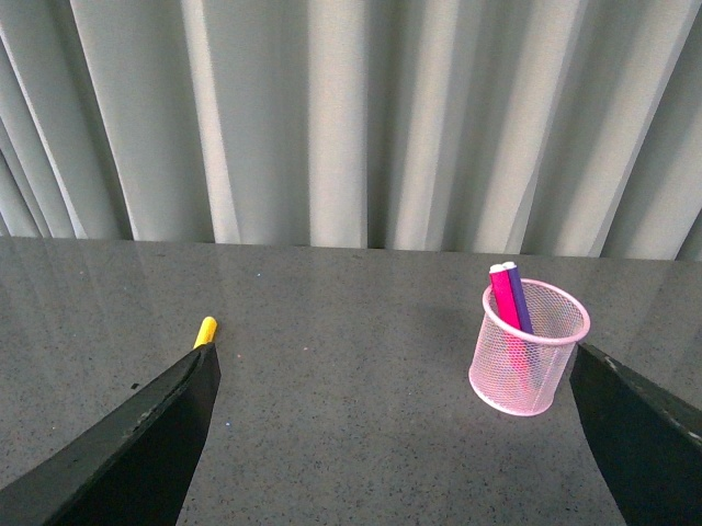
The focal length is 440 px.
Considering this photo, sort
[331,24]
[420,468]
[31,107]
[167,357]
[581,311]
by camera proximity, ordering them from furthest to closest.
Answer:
[31,107] → [331,24] → [167,357] → [581,311] → [420,468]

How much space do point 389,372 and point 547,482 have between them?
6.63 inches

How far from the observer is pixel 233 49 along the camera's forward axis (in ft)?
1.701

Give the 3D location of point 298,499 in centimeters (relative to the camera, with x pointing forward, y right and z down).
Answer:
(32.9, -3.9, 17.3)

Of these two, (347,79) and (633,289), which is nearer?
(347,79)

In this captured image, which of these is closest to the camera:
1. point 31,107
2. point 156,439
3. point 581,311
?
point 156,439

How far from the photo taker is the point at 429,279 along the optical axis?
60.6 cm

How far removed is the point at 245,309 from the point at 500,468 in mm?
326

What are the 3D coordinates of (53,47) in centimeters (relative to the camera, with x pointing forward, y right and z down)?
(53.7, -36.8, -27.5)

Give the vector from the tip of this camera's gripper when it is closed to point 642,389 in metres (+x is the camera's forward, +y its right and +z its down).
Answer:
(-0.021, 0.046, 0.001)

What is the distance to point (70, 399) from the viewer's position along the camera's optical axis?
403 mm

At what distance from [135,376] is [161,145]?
1.080 feet

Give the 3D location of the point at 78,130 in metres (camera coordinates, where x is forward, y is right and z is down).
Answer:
(0.592, -0.372, -0.190)

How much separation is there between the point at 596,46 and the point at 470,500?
556 mm

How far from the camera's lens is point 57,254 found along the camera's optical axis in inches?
24.87

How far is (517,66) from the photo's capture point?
54.3 cm

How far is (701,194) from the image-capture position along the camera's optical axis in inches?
24.36

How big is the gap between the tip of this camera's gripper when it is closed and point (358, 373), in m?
0.353

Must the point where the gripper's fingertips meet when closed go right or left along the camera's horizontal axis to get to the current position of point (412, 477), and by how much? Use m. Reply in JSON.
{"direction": "right", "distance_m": 0.041}

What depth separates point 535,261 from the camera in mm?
669

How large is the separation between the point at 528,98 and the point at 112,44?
19.99 inches

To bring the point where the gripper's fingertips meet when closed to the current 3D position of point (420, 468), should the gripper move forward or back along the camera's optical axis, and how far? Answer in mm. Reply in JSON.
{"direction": "forward", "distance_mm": 253}

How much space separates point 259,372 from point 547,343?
0.270 metres

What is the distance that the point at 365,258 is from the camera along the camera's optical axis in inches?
25.69

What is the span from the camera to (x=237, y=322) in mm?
508

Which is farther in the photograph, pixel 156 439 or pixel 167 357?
pixel 167 357
